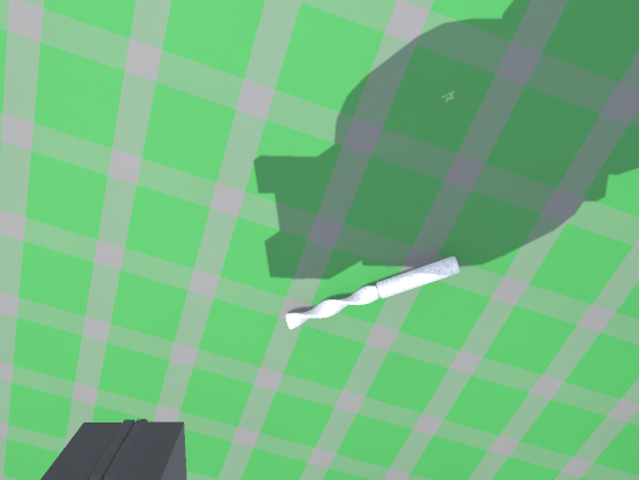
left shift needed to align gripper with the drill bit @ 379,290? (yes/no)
No

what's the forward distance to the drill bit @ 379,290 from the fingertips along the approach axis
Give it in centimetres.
6.7 cm

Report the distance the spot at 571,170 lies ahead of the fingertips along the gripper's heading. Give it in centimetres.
5.9 cm

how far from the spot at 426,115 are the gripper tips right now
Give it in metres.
0.108 m

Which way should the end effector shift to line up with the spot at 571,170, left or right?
Right

